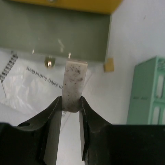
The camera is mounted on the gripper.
From the look of it, the white speckled eraser block @ column 74, row 84 is 139 mm from the camera.
The breadth of the white speckled eraser block @ column 74, row 84 is about 21 mm.
